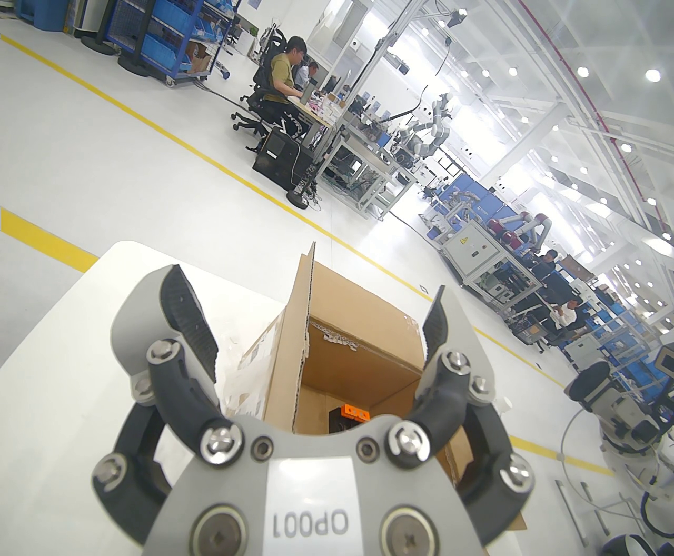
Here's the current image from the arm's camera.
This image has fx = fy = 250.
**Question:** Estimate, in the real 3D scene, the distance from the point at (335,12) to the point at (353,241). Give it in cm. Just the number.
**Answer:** 566.5

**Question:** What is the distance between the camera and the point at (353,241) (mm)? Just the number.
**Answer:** 2884

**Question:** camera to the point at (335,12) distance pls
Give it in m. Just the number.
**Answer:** 5.053

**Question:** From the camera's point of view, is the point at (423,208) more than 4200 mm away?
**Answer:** Yes.

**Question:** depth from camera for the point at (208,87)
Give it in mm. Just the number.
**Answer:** 3406

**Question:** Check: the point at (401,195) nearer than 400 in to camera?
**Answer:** Yes.

